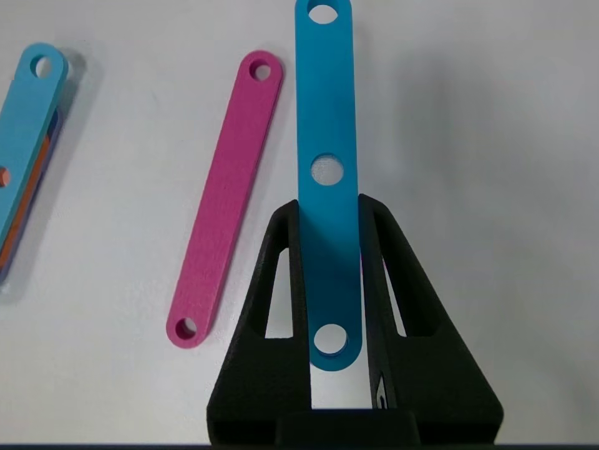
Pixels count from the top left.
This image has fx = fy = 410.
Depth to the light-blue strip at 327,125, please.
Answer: About 0.123 meters.
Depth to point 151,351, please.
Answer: About 0.175 meters.
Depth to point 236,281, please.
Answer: About 0.174 meters.
